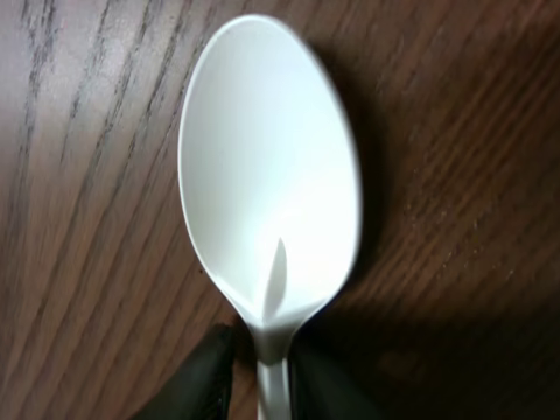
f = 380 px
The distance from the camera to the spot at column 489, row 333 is 3.6 in.
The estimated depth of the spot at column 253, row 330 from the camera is 3.6 in.
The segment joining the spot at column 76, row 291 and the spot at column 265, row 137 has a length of 2.7 in.
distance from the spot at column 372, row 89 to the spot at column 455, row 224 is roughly 1.3 in
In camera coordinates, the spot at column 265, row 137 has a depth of 3.1 in.
